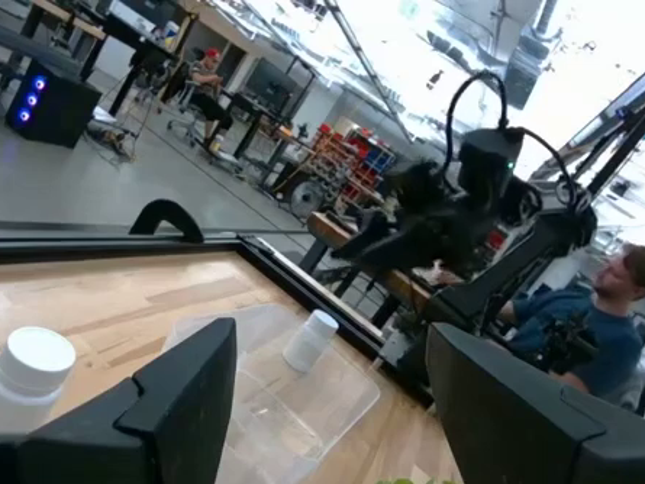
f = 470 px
Operator: Question for the scene: gripper goes 20 centimetres ahead in its facing direction — is the bottle @ (21, 389) still beyond it?
Robot: no
Operator: Camera view: the bottle @ (21, 389) left or right of the gripper?
Robot: left
